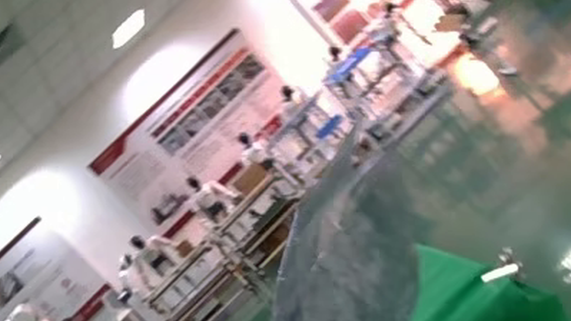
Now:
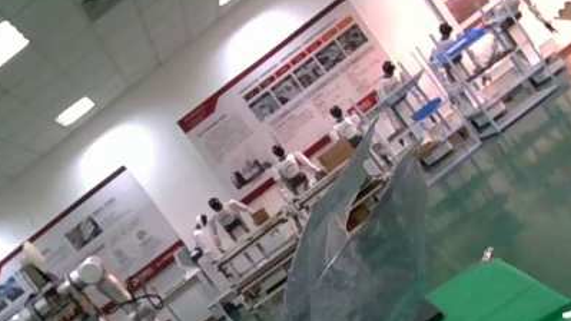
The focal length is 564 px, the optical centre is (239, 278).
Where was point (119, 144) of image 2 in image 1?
[31, 194]
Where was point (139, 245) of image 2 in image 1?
[65, 294]
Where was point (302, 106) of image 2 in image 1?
[210, 137]
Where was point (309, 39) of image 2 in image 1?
[208, 72]
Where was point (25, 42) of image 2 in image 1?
out of view
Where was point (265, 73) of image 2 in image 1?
[169, 109]
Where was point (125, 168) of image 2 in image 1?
[40, 218]
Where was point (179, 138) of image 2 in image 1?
[92, 182]
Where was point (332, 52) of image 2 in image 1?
[232, 82]
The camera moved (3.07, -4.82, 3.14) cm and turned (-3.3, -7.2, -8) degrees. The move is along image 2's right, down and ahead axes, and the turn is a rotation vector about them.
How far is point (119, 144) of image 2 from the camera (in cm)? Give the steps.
Same point in image 1: (31, 194)
Lens distortion: small
Corrected for the turn = (31, 194) rotated by (3.3, 7.2, 8) degrees = (122, 141)
Parallax in x = 122 − 119 = 3 px, too small to triangulate
Depth by eye ≈ 942.2 cm
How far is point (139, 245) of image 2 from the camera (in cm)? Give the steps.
Same point in image 1: (65, 294)
Lens distortion: small
Corrected for the turn = (65, 294) rotated by (3.3, 7.2, 8) degrees = (141, 243)
Parallax in x = 141 − 139 = 2 px, too small to triangulate
Depth by eye ≈ 954.0 cm
